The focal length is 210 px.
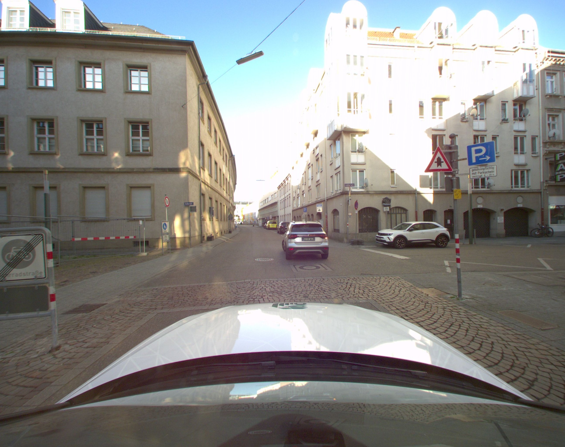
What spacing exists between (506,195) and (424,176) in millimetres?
6978

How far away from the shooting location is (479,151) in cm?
419

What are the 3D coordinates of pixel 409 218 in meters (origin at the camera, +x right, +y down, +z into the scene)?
(9.18, -0.30, 15.73)

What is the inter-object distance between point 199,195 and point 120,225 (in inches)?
211

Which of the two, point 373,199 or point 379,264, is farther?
point 373,199

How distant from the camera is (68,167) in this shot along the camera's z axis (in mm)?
13408

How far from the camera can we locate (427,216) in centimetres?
1625

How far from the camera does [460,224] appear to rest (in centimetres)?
1610

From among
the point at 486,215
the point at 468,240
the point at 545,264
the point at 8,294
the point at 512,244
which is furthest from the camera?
the point at 486,215

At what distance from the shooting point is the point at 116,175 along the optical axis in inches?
538

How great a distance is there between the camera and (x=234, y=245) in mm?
15110

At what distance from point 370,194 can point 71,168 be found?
1984 centimetres

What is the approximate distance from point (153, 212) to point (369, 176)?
15118 mm

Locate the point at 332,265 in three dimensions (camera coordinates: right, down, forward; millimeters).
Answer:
(1632, 1510, 7491)

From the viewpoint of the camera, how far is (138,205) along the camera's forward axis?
45.9 ft

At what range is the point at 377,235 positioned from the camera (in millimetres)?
13404

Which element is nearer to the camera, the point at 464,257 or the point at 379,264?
the point at 379,264

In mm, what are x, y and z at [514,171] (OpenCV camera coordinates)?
(19822, -4344, 18348)

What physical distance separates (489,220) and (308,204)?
16076mm

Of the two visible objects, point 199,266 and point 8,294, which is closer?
point 8,294

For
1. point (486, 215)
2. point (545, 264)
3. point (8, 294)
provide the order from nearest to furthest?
point (8, 294), point (545, 264), point (486, 215)

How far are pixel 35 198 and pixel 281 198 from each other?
1502 inches

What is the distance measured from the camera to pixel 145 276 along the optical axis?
21.8ft
